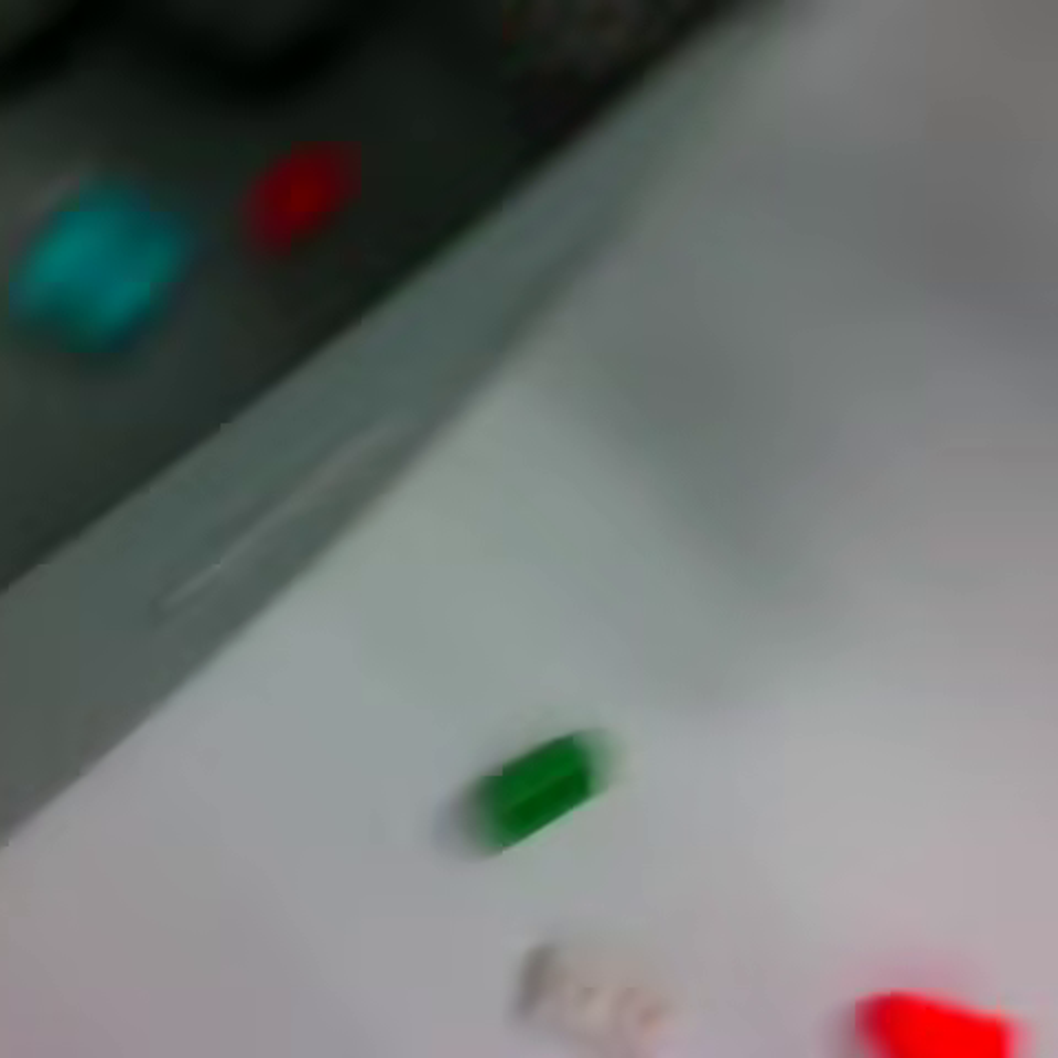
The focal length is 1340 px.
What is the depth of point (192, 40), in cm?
37.5
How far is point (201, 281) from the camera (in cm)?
35.3
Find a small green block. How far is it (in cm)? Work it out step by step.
Position in the image: (543, 787)
Edges: (480, 821), (603, 749)
Apparent size = sqrt((603 - 480)**2 + (821 - 749)**2) = 143 px
Real size ~ 3.6 cm
Depth = focal length * real size / apparent size = 1340 * 3.6 / 143 = 33.7 cm
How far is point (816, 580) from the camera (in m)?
0.364
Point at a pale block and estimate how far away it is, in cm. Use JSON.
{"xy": [596, 995], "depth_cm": 31.3}
